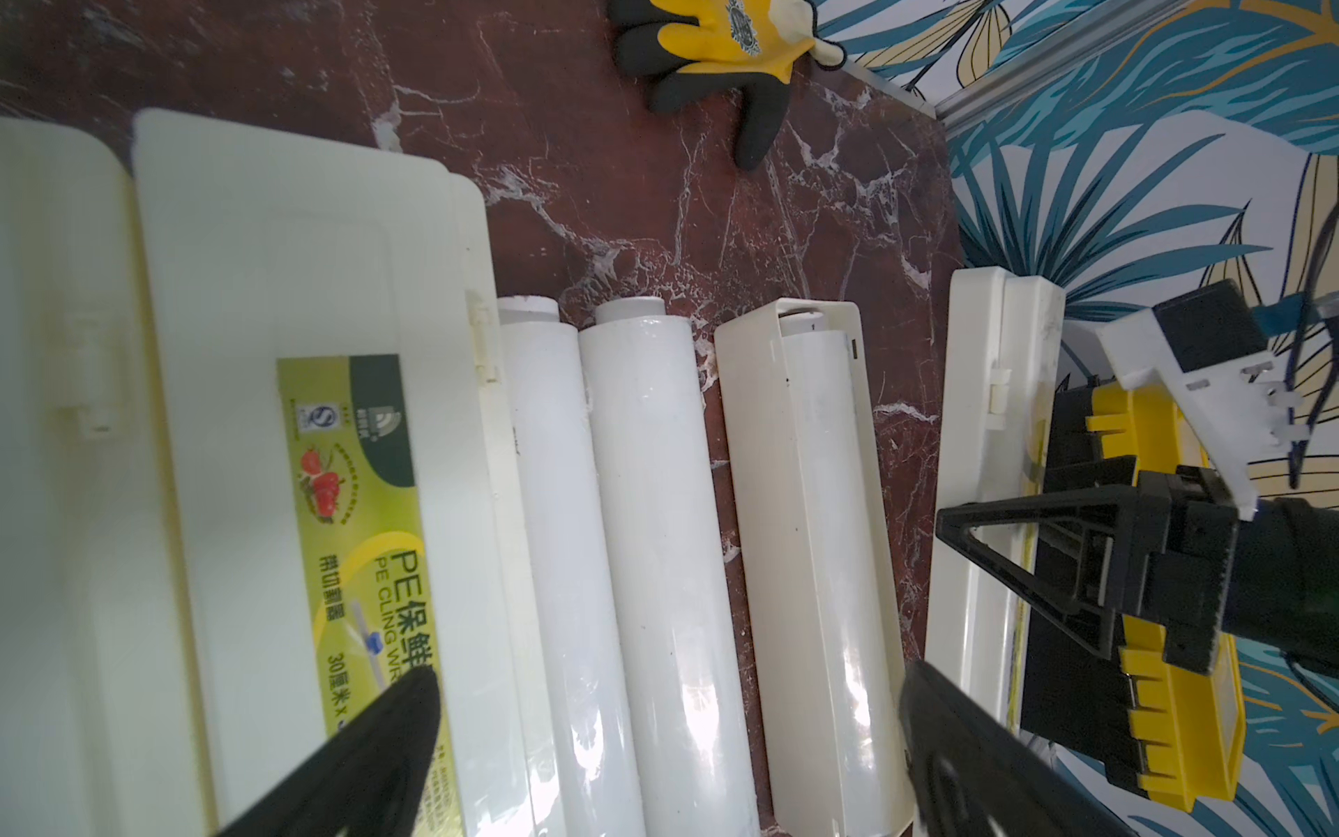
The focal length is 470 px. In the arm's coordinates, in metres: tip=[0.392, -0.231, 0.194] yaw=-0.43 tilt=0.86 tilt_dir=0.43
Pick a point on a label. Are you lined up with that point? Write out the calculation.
Label: at (351, 466)
Spot straight below the gripper: (513, 600)
Gap right in the picture ≈ -0.052 m
Gap up in the picture ≈ 0.043 m
Picture right, in the arm's axes = (cos(yaw), sin(yaw)) = (cos(-0.43), sin(-0.43)) = (0.909, -0.417)
Picture up, in the arm's axes = (-sin(yaw), cos(yaw)) = (0.417, 0.909)
Move = gap right × picture right + gap up × picture up = -0.052 × (0.909, -0.417) + 0.043 × (0.417, 0.909) = (-0.029, 0.061) m
Target = tip + move = (0.392, -0.231) + (-0.029, 0.061) = (0.363, -0.170) m
Length of the move = √((-0.029)² + 0.061²) = 0.068 m
Lined up (within 0.02 m)? 0.068 ≥ 0.02, so no
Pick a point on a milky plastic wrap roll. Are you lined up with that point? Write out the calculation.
Milky plastic wrap roll: at (657, 498)
Spot straight below the gripper: (513, 600)
Gap right in the picture ≈ 0.082 m
Gap up in the picture ≈ 0.033 m
Picture right, in the arm's axes = (cos(yaw), sin(yaw)) = (cos(-0.43), sin(-0.43)) = (0.909, -0.417)
Picture up, in the arm's axes = (-sin(yaw), cos(yaw)) = (0.417, 0.909)
Move = gap right × picture right + gap up × picture up = 0.082 × (0.909, -0.417) + 0.033 × (0.417, 0.909) = (0.088, -0.004) m
Target = tip + move = (0.392, -0.231) + (0.088, -0.004) = (0.480, -0.235) m
Length of the move = √(0.088² + (-0.004)²) = 0.088 m
Lined up (within 0.02 m)? 0.088 ≥ 0.02, so no
